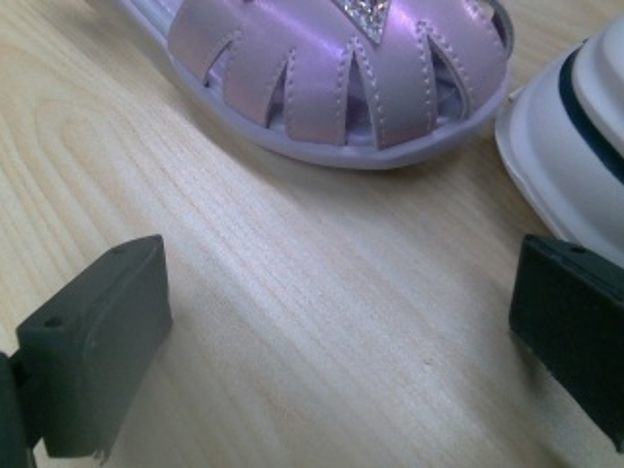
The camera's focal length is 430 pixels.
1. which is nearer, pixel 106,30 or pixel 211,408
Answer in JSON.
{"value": "pixel 211,408"}
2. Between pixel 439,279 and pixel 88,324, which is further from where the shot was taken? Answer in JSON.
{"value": "pixel 439,279"}
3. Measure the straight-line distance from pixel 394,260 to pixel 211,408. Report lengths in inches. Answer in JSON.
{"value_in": 2.2}
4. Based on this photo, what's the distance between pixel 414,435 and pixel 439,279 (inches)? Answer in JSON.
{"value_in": 1.5}
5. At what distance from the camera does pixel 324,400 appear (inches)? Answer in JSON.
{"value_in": 3.7}
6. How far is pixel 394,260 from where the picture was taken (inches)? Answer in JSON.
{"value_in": 4.3}
